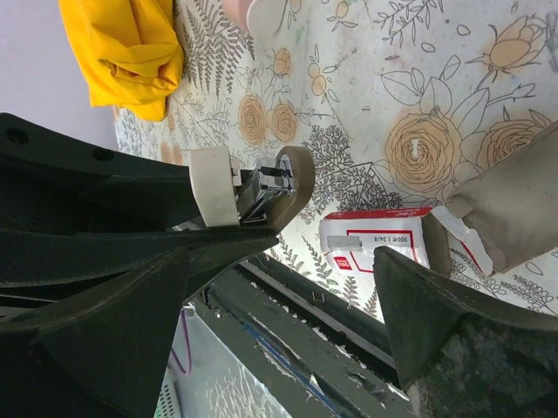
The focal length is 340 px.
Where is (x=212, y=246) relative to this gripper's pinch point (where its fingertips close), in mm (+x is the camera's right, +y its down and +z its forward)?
(-31, -4, 6)

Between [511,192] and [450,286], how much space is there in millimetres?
68

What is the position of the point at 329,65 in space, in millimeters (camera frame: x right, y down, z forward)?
(27, -86, 198)

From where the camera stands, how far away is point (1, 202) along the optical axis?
0.138m

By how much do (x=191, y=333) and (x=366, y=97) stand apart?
477 millimetres

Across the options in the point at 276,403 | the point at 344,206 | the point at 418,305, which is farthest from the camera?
the point at 276,403

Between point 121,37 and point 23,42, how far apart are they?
1.361 feet

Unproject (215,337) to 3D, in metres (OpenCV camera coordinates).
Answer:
(-0.088, 0.165, 0.451)

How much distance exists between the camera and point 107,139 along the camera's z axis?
0.675 meters

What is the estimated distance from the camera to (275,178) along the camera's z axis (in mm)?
143

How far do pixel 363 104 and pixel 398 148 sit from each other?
33mm

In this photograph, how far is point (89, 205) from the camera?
171 millimetres

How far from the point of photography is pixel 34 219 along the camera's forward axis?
0.482 ft

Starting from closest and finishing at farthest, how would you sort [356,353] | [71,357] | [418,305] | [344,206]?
[71,357] → [418,305] → [344,206] → [356,353]

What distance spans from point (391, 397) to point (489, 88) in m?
0.190

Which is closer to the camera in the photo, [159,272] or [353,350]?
[159,272]

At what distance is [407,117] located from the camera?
0.548 ft

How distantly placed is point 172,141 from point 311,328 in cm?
28.1

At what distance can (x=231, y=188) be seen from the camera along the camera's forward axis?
0.135 m

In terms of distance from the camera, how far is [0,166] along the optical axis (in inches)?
5.53

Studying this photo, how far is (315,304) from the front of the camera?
0.946ft

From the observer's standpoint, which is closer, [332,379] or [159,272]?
[159,272]

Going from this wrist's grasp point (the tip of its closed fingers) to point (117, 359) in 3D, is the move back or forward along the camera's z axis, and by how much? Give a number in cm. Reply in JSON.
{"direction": "back", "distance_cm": 6.2}

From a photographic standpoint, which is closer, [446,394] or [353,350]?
[446,394]

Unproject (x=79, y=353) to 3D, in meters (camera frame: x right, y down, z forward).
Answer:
(-0.043, 0.030, 0.071)

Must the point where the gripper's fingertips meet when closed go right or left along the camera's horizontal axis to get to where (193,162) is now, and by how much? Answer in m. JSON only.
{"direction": "left", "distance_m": 0.034}

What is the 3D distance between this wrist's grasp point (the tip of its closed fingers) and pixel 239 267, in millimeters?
219
